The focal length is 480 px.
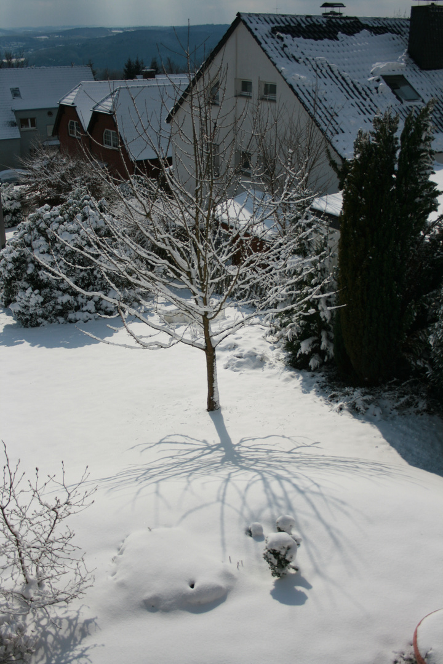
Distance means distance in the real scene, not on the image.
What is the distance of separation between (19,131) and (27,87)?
4.19 m

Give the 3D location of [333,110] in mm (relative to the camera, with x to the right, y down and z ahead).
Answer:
(3188, -6280, 13664)

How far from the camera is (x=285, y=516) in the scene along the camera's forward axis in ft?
12.1

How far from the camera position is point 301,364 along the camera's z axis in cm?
893

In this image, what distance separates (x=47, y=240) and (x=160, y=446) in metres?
7.64

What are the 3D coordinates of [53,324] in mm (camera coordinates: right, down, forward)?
(-4338, -183, 12453)

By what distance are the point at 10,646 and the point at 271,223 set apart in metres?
11.5

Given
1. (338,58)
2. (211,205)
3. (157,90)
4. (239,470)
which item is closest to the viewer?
(239,470)

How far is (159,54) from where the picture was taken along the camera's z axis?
5.86 m

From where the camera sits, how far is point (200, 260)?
22.3ft

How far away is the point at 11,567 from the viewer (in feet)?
11.7

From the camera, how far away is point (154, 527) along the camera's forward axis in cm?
393

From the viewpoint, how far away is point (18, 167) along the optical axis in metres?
36.2

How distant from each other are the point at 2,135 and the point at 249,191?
119ft

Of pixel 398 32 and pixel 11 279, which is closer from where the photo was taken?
pixel 11 279

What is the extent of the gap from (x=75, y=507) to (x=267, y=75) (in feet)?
48.6

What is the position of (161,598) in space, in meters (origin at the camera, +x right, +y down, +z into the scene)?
(-0.40, 1.78, 3.22)

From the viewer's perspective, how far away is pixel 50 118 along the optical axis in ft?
130

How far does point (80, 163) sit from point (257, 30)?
8017 mm

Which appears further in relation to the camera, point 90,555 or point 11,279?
point 11,279

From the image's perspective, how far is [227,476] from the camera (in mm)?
4887

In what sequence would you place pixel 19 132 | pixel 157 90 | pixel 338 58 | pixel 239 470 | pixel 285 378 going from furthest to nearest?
pixel 19 132
pixel 157 90
pixel 338 58
pixel 285 378
pixel 239 470

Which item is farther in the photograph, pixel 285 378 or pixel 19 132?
pixel 19 132
